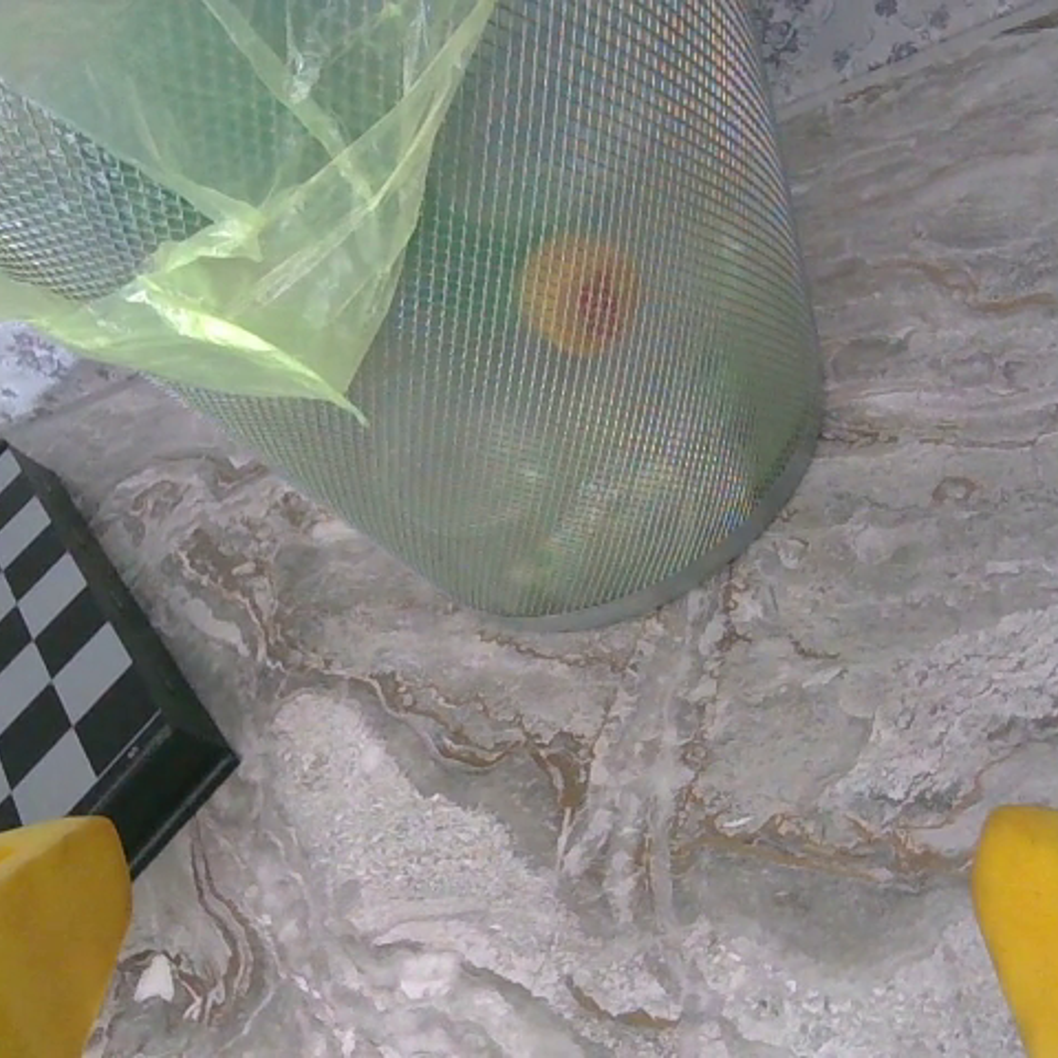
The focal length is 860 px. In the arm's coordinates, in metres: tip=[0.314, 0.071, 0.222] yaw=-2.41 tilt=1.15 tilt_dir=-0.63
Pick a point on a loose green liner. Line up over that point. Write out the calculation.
Loose green liner: at (254, 241)
Where the gripper would land: (873, 1055)
Offset right in the image ≈ -0.051 m
Offset up in the image ≈ 0.118 m
Image right, in the arm's axes = (cos(yaw), sin(yaw)) = (cos(-2.41), sin(-2.41)) = (-0.744, -0.668)
Image up, in the arm's axes = (-sin(yaw), cos(yaw)) = (0.668, -0.744)
Move = offset right × image right + offset up × image up = -0.051 × (-0.744, -0.668) + 0.118 × (0.668, -0.744) = (0.117, -0.054) m
New position = tip + move = (0.314, 0.071) + (0.117, -0.054) = (0.431, 0.017) m
Length of the move = √(0.117² + (-0.054)²) = 0.129 m
Lined up to begin with (within 0.02 m)? 0.129 ≥ 0.02, so no
